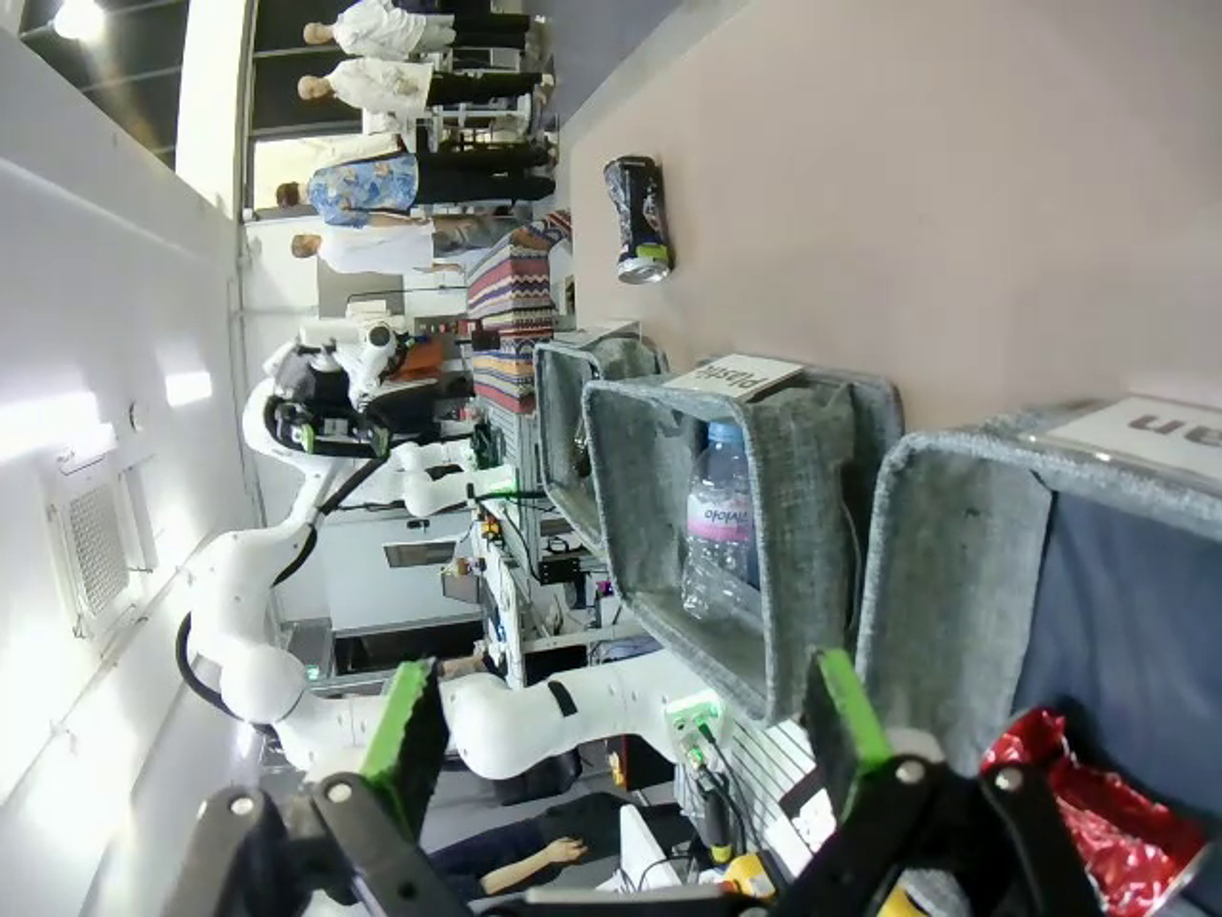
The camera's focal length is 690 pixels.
Hey, how wide's the silver can at (634, 214) (centimeters)? Number only. Answer: 4.8
Say the depth of the silver can at (634, 214). Give it in centimeters. Number only. Answer: 67.0
Nearer to camera: the red can at (1079, 805), or the Can basket? Answer: red can
